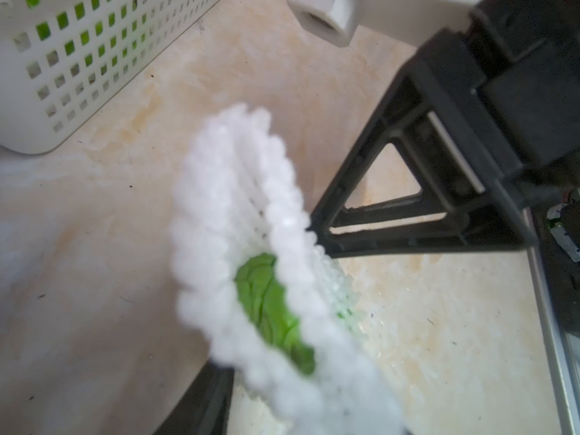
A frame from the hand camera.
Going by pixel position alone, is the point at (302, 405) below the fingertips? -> Yes
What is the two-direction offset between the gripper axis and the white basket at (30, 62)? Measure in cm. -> left 11.3, then up 9.6
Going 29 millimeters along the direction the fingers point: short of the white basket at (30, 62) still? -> Yes
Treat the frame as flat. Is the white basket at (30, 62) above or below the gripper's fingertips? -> Above
